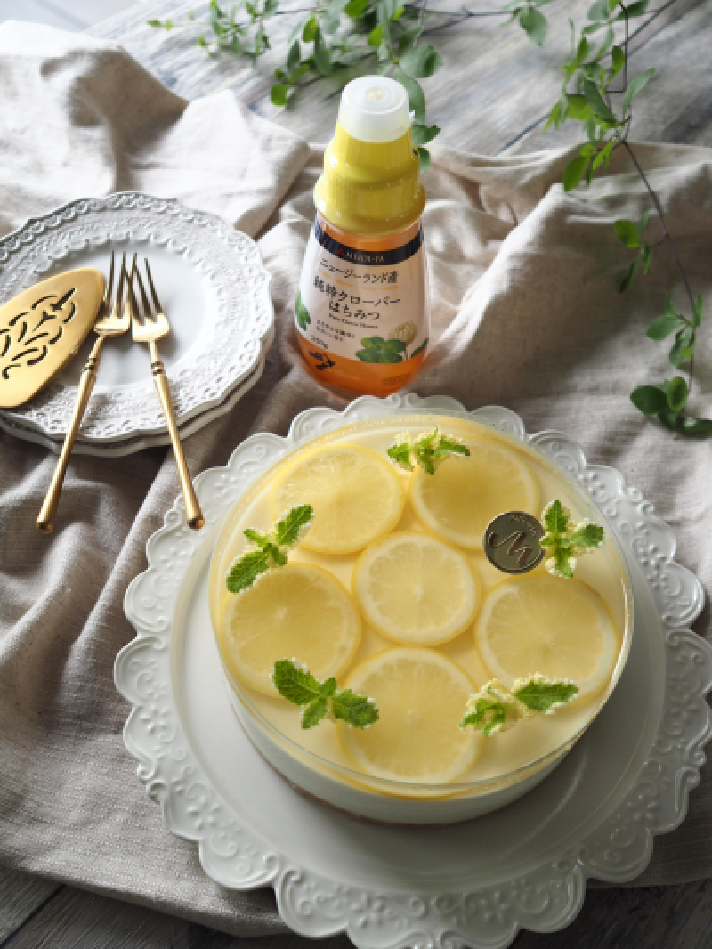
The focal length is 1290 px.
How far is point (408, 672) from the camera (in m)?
0.46
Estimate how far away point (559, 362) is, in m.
0.62
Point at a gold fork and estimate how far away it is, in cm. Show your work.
Location: (104, 330)
Endpoints: (43, 533), (125, 255)
Apparent span = √((125 − 43)² + (533 − 255)²) = 290 px
Actual span ≈ 13.3 cm
Depth = focal length × actual span ÷ apparent span = 1290 × 13.3 ÷ 290 = 59.2 cm
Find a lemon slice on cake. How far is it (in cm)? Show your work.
Location: (289, 625)
Endpoints: (221, 645), (355, 608)
Apparent span = √((355 − 221)² + (645 − 608)²) = 139 px
Actual span ≈ 5.1 cm
Depth = focal length × actual span ÷ apparent span = 1290 × 5.1 ÷ 139 = 47.3 cm
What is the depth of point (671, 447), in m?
0.59
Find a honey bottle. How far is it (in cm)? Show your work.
Location: (367, 248)
Endpoints: (360, 390), (374, 77)
Apparent span = √((374 − 360)² + (390 − 77)²) = 313 px
Actual span ≈ 13.0 cm
Depth = focal length × actual span ÷ apparent span = 1290 × 13.0 ÷ 313 = 53.6 cm
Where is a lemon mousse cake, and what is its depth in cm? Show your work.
Location: (417, 616)
Endpoints: (210, 574), (623, 659)
Apparent span = √((623 − 210)² + (659 − 574)²) = 422 px
Actual span ≈ 15.6 cm
Depth = focal length × actual span ÷ apparent span = 1290 × 15.6 ÷ 422 = 47.7 cm
